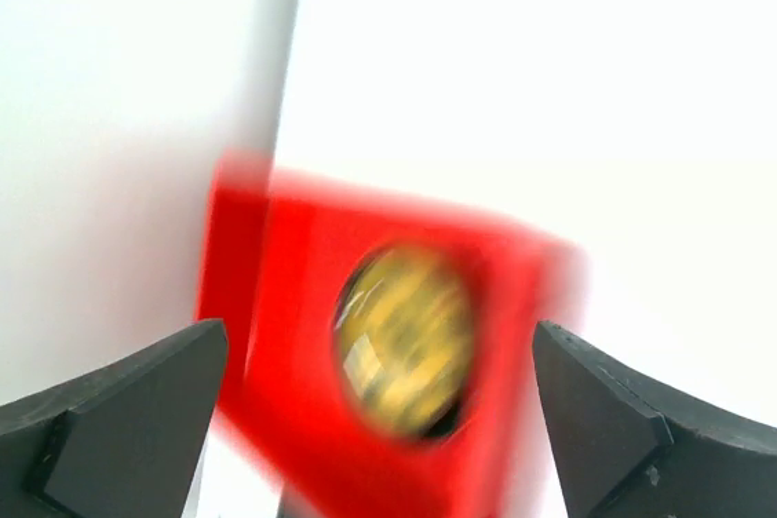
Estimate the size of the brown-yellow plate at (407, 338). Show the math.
True span ≈ 15.9 cm
Opposite edges: (405, 244), (405, 437)
Apparent span = 437 - 244 = 193 px
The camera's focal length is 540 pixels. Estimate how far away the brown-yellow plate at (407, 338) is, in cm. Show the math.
Depth = focal length * true span / apparent span = 540 * 15.9 / 193 = 44.5 cm
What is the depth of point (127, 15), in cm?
58.4
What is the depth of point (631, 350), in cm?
35.4
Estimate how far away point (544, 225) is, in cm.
40.4
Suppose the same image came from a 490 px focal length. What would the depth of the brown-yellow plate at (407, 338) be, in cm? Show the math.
Depth = focal length * true span / apparent span = 490 * 15.9 / 193 = 40.4 cm
